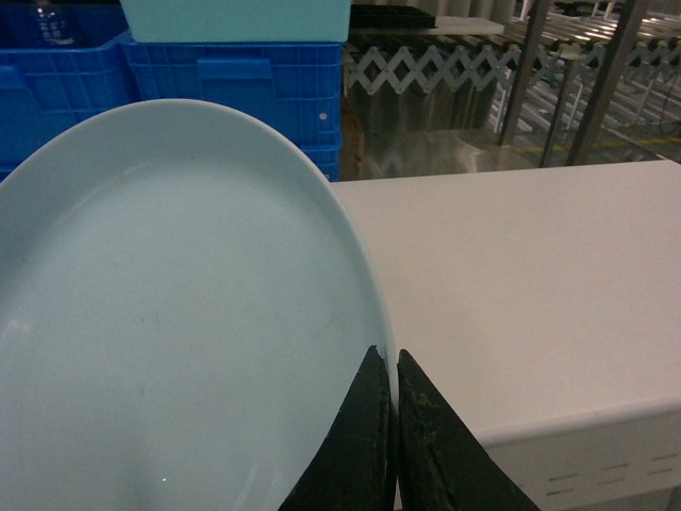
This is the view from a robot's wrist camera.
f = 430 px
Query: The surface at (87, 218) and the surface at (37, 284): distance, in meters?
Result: 0.028 m.
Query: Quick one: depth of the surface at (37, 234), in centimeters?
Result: 14.9 cm.
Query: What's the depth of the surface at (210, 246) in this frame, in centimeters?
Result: 13.4 cm.
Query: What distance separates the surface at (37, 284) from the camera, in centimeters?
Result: 14.8 cm.
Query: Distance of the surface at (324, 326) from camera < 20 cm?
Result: Yes.
